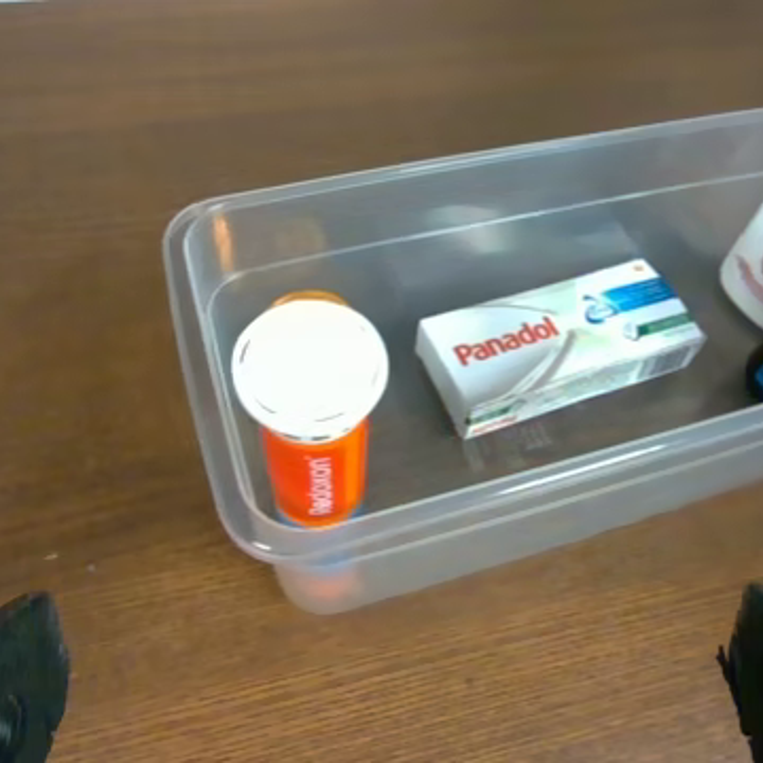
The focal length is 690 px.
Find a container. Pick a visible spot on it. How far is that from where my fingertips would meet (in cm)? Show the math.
Where the fingertips would meet: at (398, 626), depth ≈ 9.5 cm
Container: at (429, 236), depth ≈ 28.0 cm
Ahead = object depth - fingertip depth = 28.0 - 9.5 = 18.5 cm
Right of the fingertips ≈ 1.1 cm
Down from the fingertips ≈ -9.3 cm
Distance = sqrt(ahead^2 + right^2 + down^2) = sqrt(18.5^2 + 1.1^2 + (-9.3)^2) = 20.7 cm
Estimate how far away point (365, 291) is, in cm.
29.3
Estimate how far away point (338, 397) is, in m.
0.15
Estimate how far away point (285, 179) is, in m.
0.39
